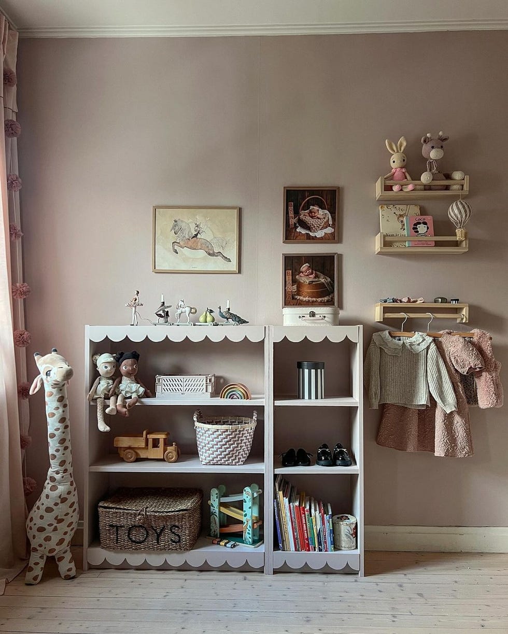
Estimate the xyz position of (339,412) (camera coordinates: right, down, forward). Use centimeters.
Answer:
(43, 48, 258)

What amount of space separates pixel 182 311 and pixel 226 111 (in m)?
1.06

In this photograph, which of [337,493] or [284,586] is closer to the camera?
[284,586]

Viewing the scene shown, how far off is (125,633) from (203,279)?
155 cm

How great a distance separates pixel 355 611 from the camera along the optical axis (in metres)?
1.99

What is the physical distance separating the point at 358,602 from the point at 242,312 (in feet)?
4.52

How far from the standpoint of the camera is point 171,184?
2.62 metres

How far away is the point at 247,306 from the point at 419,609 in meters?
1.51

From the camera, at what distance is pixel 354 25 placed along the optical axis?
255 cm

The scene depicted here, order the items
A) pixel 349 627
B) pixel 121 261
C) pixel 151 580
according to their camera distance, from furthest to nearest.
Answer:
pixel 121 261
pixel 151 580
pixel 349 627

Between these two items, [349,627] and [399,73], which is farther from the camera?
[399,73]

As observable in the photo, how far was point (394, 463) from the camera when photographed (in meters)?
2.57

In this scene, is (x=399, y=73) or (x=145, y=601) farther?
(x=399, y=73)

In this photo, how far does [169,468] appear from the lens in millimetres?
2318

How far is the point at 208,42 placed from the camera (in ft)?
8.57

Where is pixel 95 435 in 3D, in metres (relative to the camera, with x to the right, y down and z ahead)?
(-0.76, 0.56, 2.43)

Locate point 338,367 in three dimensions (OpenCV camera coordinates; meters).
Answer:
(0.43, 0.25, 2.57)

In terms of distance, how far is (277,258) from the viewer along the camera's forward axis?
2.60m

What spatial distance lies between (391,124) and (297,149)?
1.61ft

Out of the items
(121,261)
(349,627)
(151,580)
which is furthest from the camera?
(121,261)

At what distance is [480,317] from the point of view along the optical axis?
8.36ft

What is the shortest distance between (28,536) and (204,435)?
87 cm

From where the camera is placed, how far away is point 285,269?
2.58 meters
